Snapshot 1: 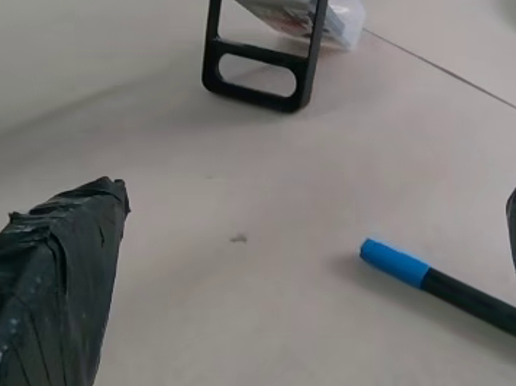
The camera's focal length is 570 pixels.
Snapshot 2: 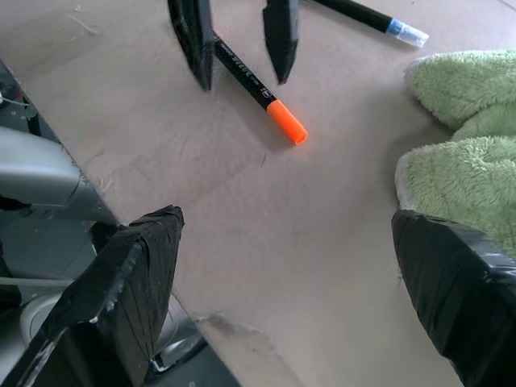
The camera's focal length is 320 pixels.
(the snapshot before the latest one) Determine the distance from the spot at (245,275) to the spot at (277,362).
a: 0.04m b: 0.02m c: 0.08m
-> a
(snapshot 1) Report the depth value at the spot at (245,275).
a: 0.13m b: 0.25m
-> b
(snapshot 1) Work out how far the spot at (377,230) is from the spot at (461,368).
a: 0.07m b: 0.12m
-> a
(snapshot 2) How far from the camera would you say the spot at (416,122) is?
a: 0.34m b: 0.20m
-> b
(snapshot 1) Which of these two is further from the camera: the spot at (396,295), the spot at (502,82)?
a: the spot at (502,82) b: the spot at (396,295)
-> a
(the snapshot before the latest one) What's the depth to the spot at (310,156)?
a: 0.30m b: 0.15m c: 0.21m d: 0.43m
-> a
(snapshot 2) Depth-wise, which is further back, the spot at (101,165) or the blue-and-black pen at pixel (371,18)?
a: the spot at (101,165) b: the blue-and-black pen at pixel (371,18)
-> b
